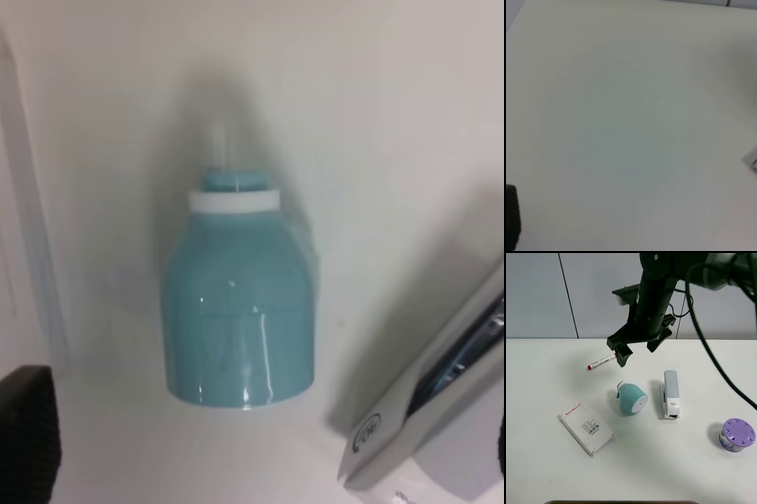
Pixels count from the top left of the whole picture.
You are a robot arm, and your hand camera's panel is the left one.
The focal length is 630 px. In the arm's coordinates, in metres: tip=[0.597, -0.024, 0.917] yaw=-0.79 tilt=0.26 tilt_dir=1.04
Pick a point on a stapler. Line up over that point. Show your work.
Stapler: pixel (476, 399)
Going straight down, the gripper lands at: (297, 297)
Offset right in the picture: about 0.068 m
Offset up in the picture: about -0.041 m
Picture right, in the arm's axes = (cos(yaw), sin(yaw)) = (cos(-0.79), sin(-0.79)) = (0.704, -0.710)
Picture up, in the arm's axes = (-sin(yaw), cos(yaw)) = (0.710, 0.704)
Move = offset right * picture right + offset up * picture up = 0.068 * (0.704, -0.710) + (-0.041) * (0.710, 0.704) = (0.019, -0.077) m
Goal = tip + move = (0.597, -0.024) + (0.019, -0.077) = (0.616, -0.101) m
Length of the move = sqrt(0.019^2 + (-0.077)^2) = 0.079 m
Lined up already (within 0.02 m)? 0.079 >= 0.02, so no
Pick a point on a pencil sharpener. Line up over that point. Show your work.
Pencil sharpener: pixel (235, 316)
Going straight down, the gripper lands at: (297, 297)
Offset right in the picture: about -0.020 m
Offset up in the picture: about -0.004 m
Picture right, in the arm's axes = (cos(yaw), sin(yaw)) = (cos(-0.79), sin(-0.79)) = (0.704, -0.710)
Picture up, in the arm's axes = (-sin(yaw), cos(yaw)) = (0.710, 0.704)
Move = offset right * picture right + offset up * picture up = -0.020 * (0.704, -0.710) + (-0.004) * (0.710, 0.704) = (-0.017, 0.011) m
Goal = tip + move = (0.597, -0.024) + (-0.017, 0.011) = (0.580, -0.013) m
Length of the move = sqrt((-0.017)^2 + 0.011^2) = 0.02025 m
Lined up already (within 0.02 m)? 0.02025 >= 0.02, so no
